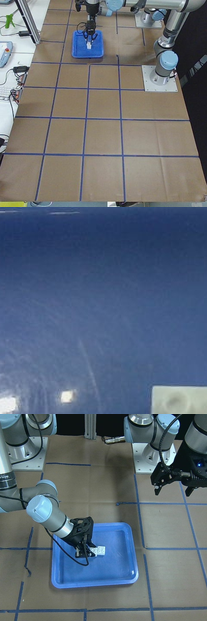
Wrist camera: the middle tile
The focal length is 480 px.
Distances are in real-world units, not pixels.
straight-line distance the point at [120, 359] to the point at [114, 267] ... 2 inches
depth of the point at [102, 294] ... 8 inches
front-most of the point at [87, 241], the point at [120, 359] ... the point at [120, 359]
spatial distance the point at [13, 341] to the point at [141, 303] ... 2 inches
